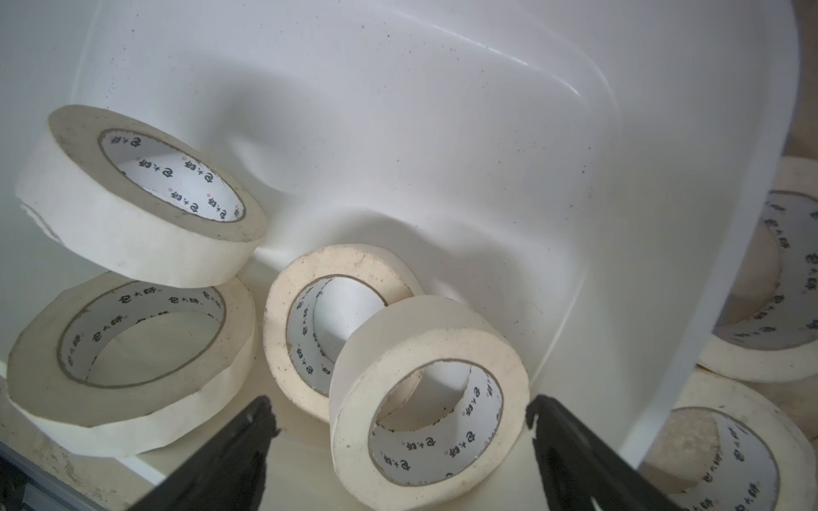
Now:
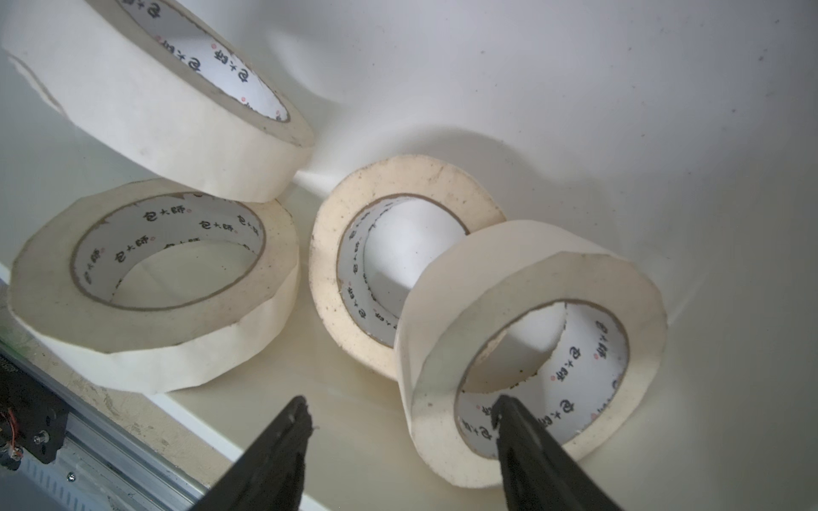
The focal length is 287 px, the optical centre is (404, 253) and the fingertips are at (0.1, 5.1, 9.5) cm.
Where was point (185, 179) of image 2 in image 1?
[153, 279]
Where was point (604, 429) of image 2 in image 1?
[497, 453]
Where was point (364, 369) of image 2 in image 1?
[311, 418]
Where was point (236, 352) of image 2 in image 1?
[198, 415]
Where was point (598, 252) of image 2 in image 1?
[459, 325]
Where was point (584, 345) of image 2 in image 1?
[481, 385]
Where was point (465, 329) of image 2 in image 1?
[367, 388]
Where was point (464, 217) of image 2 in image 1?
[382, 292]
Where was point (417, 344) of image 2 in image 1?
[336, 399]
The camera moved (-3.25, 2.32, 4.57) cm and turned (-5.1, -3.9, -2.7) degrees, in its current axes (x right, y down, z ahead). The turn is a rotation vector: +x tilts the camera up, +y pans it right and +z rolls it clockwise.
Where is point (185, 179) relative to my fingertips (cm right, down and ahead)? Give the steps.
In image 1: (153, 279)
Lens distortion: small, but non-square pixels can throw off triangulation
Depth ~ 12.0 cm
Right of the camera ~ -9.2 cm
Down from the camera ~ -2.9 cm
From the fingertips = (right, down, depth) - fingertips = (-9.2, -2.9, 12.0) - (0.1, 5.1, 9.5) = (-9.3, -8.0, 2.5) cm
Would the fingertips close on that exact spot? no
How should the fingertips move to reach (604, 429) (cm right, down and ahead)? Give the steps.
In image 1: (497, 453)
Lens distortion: small
With the camera's turn undone = (497, 453) rotated by (5.1, 3.9, 2.7) degrees = (504, 426)
Disparity in x = 504 - 604 = -100 px
Pixels from centre = 504 - 404 = 100 px
Depth = (focal length * move right - pixels from centre * move ahead) / disparity = (287 * (-3.25) - 100 * 4.57) / (-100) = (-932.75 - 457) / (-100) = -1389.75 / (-100) = 13.9 cm
Right of the camera ~ 9.7 cm
Down from the camera ~ 7.9 cm
From the fingertips = (right, down, depth) - fingertips = (9.7, 7.9, 13.9) - (0.1, 5.1, 9.5) = (9.6, 2.8, 4.4) cm
Would the fingertips close on that exact spot? no
